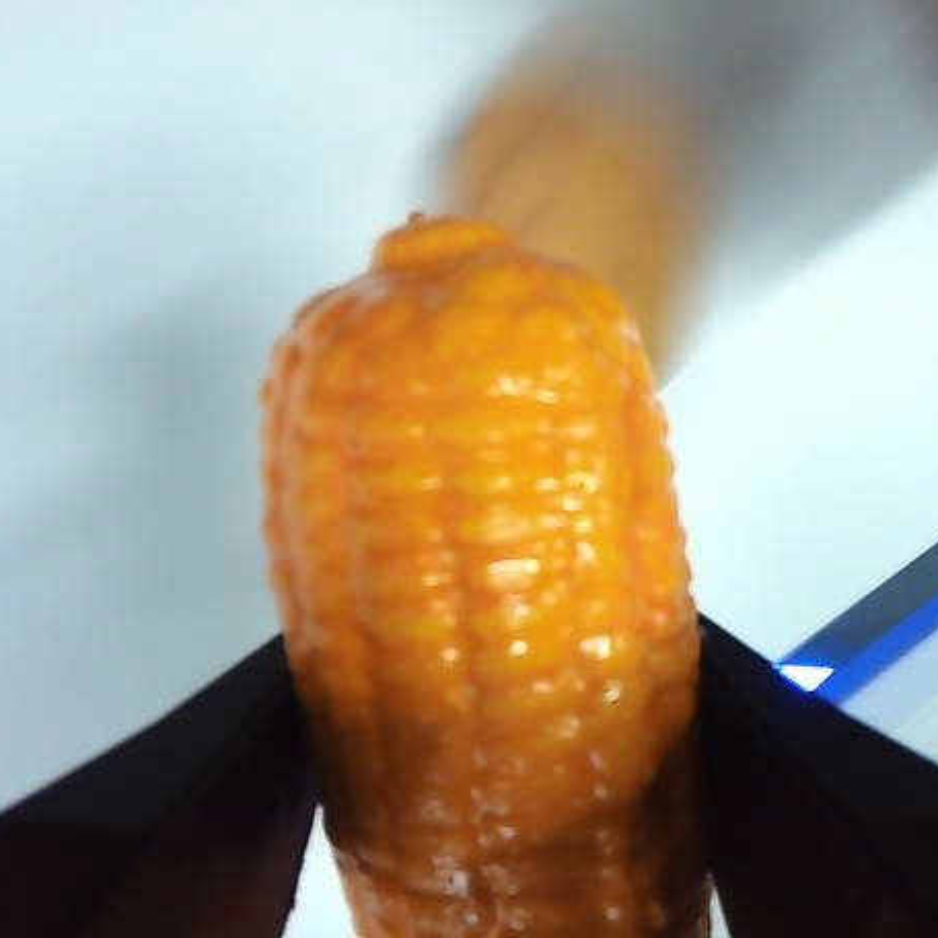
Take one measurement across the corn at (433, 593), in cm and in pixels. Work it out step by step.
Real size ≈ 4.4 cm
Edge pixels: (281, 618), (682, 555)
Apparent size = √((682 − 281)² + (618 − 555)²) = 406 px
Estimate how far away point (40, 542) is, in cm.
25.0
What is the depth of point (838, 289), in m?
0.310
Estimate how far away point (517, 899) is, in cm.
9.2
